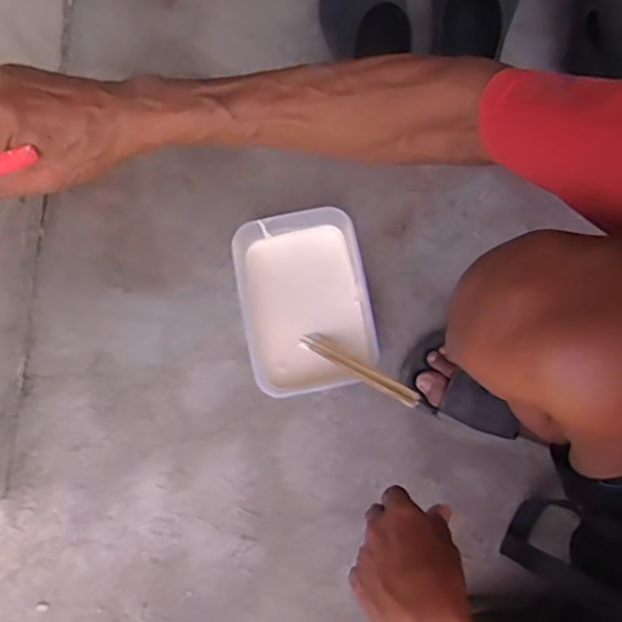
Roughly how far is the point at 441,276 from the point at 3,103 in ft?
1.71

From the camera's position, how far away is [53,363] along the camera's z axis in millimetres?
705

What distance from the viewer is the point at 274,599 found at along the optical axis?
67.3 cm

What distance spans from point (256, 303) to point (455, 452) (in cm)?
29.6

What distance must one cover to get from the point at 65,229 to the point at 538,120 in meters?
0.60

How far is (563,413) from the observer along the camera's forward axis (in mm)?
283

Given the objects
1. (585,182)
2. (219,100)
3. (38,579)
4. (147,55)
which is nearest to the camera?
(585,182)

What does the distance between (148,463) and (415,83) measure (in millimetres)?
526

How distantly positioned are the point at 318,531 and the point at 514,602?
231mm

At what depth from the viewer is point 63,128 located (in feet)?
1.14

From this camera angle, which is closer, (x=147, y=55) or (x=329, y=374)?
(x=329, y=374)

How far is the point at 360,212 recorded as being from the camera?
0.73 metres

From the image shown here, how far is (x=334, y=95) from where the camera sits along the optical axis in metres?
0.38

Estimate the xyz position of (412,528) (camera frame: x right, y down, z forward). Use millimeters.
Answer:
(65, 141, 379)

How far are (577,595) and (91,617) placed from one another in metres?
0.52

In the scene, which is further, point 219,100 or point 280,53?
point 280,53

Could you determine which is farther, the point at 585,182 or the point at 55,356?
the point at 55,356

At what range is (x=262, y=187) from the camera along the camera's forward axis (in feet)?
2.42

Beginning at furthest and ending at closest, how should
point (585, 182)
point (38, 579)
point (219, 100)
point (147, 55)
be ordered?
point (147, 55) > point (38, 579) > point (219, 100) > point (585, 182)

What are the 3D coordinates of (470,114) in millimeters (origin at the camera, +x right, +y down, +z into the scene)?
(103, -127, 378)

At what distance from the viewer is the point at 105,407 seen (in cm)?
70.0

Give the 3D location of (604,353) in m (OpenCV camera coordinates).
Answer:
(0.135, 0.020, 0.269)

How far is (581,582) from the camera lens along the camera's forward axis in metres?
0.51
